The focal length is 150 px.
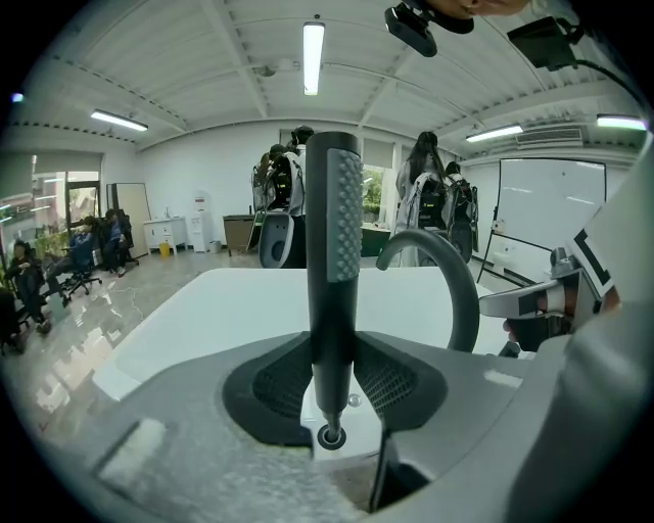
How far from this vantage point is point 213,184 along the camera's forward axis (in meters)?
2.541

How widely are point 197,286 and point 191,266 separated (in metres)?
2.190

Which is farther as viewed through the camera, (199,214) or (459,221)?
(199,214)

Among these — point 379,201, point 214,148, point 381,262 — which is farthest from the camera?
point 379,201

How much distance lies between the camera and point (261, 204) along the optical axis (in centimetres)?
133.8

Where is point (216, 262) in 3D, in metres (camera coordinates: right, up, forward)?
(-1.919, -0.051, 2.256)

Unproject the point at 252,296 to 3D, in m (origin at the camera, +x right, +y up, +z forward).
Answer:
(-0.346, -0.169, 0.639)

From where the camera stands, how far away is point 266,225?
1.083 meters

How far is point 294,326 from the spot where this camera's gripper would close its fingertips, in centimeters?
53.4

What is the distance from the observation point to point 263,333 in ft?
1.758

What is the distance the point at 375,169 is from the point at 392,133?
93.9 centimetres

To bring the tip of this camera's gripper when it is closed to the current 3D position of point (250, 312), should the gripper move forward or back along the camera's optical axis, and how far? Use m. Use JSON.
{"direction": "forward", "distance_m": 0.475}

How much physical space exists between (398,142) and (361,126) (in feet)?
3.162

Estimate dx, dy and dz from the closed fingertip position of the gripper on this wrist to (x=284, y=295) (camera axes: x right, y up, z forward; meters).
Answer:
(-0.212, -0.111, 0.554)

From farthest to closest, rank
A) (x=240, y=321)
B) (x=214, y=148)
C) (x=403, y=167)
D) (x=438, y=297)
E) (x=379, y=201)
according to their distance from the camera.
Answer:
(x=379, y=201), (x=214, y=148), (x=403, y=167), (x=438, y=297), (x=240, y=321)

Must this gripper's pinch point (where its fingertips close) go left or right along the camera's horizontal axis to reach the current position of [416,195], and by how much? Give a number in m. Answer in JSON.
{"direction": "right", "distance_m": 0.611}

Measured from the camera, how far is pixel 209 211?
2.690 meters

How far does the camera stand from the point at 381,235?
2807 millimetres

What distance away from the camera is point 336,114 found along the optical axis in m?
2.354

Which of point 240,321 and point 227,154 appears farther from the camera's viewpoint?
point 227,154

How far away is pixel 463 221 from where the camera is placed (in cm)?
129.8

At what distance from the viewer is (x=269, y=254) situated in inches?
44.48

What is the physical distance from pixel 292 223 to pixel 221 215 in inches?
108.23

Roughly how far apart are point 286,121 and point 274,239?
117.57 inches

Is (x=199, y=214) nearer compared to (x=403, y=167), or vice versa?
(x=403, y=167)

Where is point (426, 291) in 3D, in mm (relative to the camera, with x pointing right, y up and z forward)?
(549, -187, 794)

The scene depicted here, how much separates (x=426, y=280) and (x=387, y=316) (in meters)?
0.346
